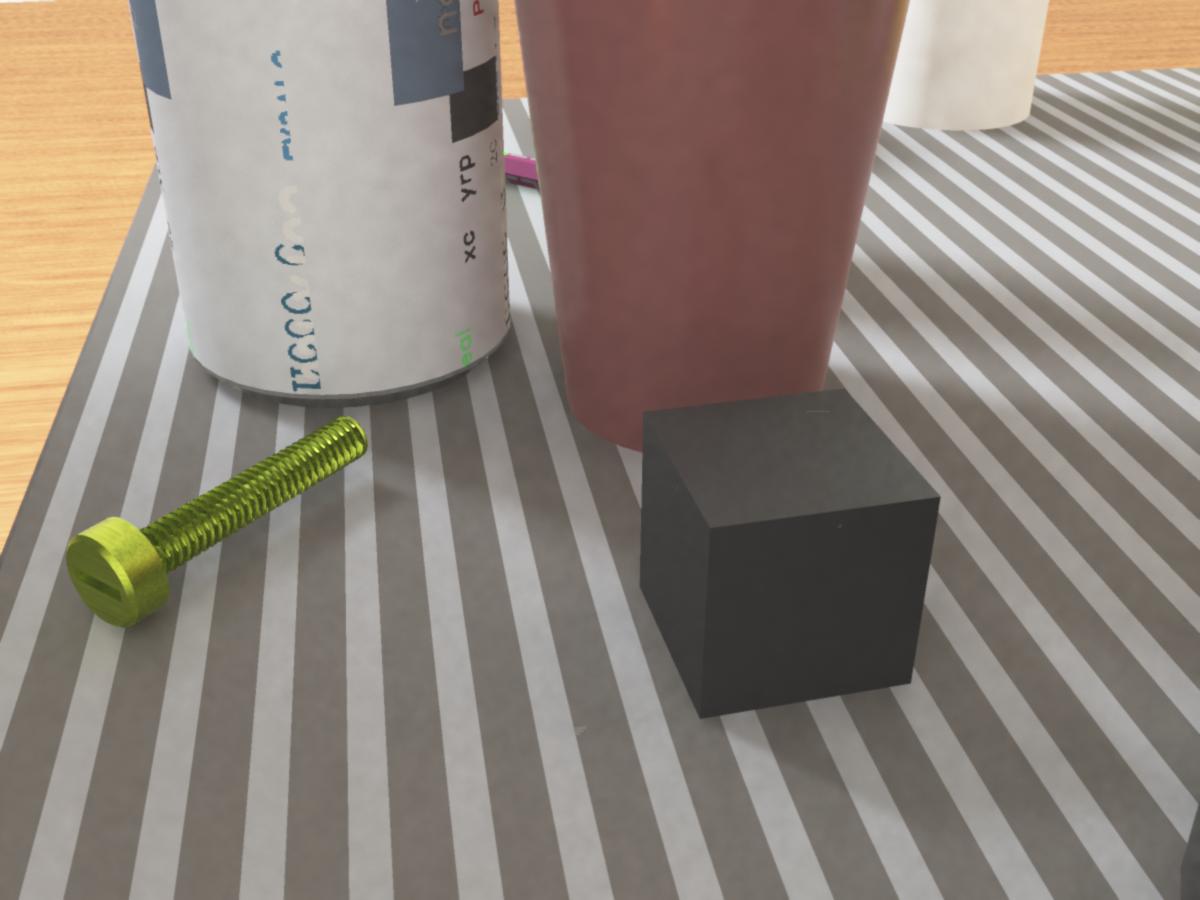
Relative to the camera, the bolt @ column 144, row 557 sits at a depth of 18.1 centimeters.
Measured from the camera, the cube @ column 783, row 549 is 15.9 centimeters away.
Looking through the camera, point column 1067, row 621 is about 18.8 centimeters away.
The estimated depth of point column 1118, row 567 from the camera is 20.0 centimeters.
